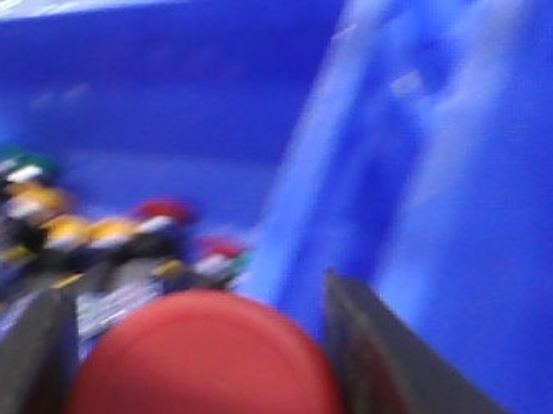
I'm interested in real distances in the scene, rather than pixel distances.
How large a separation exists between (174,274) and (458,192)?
9.71 inches

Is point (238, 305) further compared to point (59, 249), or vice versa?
point (59, 249)

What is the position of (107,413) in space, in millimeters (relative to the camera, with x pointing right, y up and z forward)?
(-19, -23, 93)

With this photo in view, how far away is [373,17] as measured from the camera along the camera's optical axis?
0.288 metres

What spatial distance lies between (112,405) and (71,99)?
0.459 meters

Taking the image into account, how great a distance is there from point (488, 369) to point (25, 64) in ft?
1.188

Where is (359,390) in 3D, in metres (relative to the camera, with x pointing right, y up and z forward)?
(0.010, -0.022, 0.101)

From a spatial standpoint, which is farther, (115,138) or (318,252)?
(115,138)

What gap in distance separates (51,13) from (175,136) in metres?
0.120

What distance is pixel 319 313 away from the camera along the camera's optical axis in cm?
26.2

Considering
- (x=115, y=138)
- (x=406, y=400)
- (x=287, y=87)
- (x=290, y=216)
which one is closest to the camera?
(x=406, y=400)

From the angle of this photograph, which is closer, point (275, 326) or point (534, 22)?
point (275, 326)

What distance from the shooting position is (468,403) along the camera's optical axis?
86mm

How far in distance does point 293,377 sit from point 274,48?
30.3 cm

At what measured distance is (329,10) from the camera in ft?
1.080

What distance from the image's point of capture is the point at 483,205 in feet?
0.816

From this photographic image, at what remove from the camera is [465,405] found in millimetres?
86

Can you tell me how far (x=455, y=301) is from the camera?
0.781 ft

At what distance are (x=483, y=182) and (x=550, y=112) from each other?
0.183 feet

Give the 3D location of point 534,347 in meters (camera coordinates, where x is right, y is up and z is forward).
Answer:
(0.086, -0.047, 0.289)

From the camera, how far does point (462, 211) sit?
23.8cm

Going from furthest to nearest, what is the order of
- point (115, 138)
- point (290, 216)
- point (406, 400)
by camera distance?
point (115, 138)
point (290, 216)
point (406, 400)

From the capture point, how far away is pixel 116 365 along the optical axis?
0.095 m
